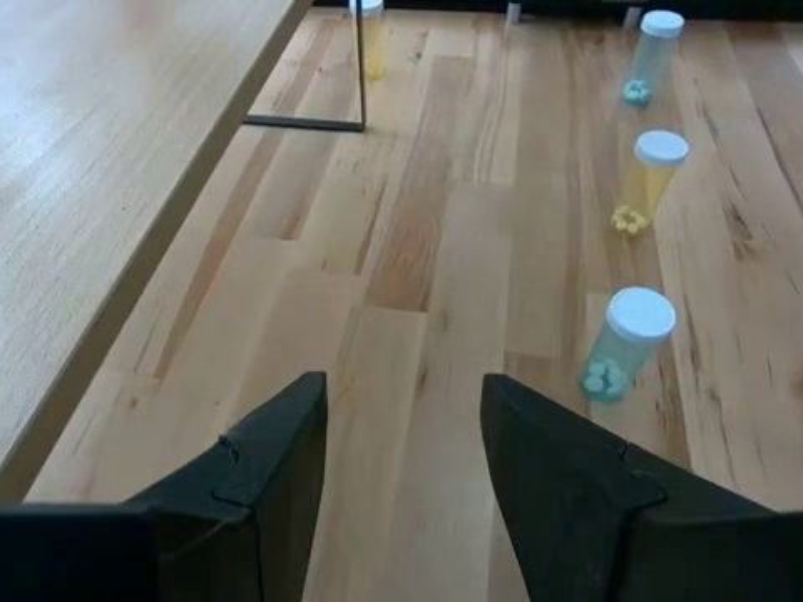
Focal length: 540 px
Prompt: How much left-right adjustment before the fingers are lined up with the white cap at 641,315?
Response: Right 0.107 metres

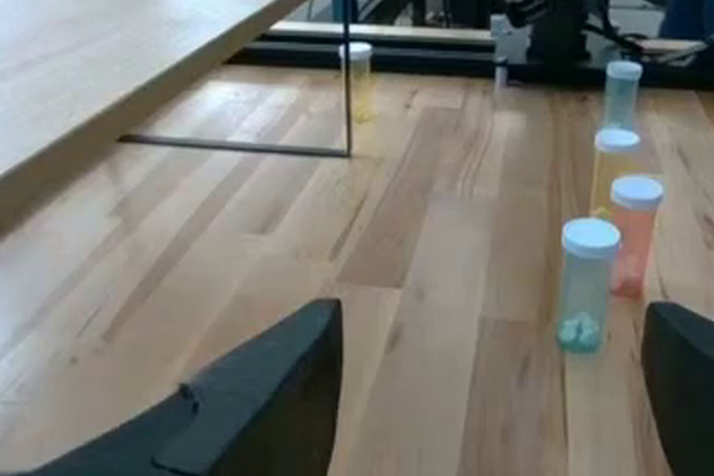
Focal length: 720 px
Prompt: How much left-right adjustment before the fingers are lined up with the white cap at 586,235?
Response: Right 0.056 metres

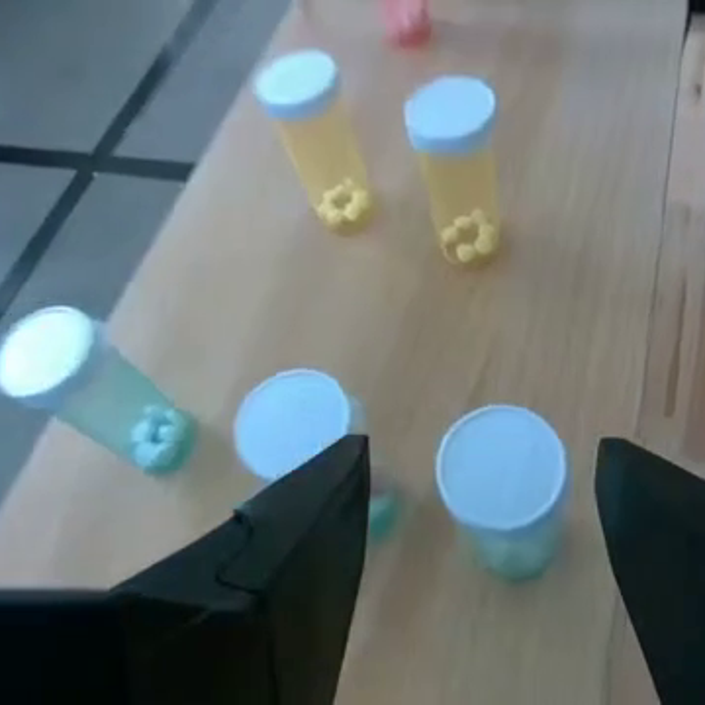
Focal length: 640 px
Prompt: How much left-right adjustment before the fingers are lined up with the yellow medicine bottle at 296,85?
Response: Left 0.054 metres

